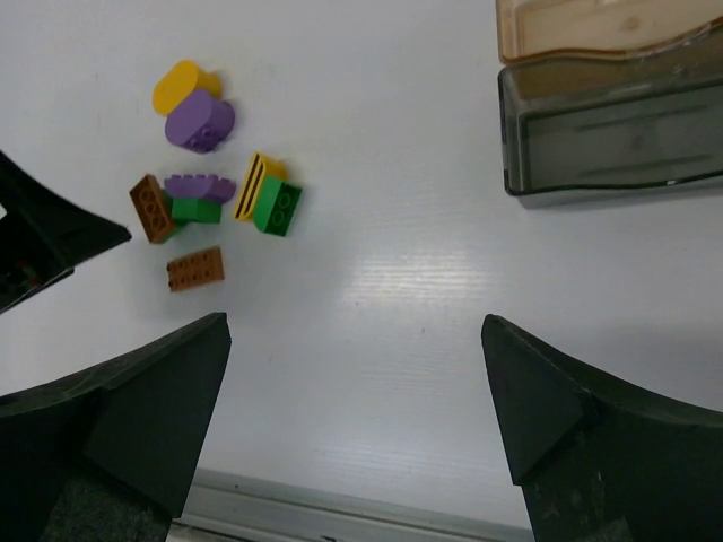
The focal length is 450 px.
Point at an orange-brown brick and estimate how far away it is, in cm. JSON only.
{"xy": [194, 270], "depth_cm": 43.5}
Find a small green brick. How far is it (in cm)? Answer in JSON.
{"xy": [279, 197], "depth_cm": 37.5}
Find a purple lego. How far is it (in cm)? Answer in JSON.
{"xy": [201, 121], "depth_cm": 40.7}
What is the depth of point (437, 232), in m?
0.342
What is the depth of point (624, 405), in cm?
7.4
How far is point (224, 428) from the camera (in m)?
0.416
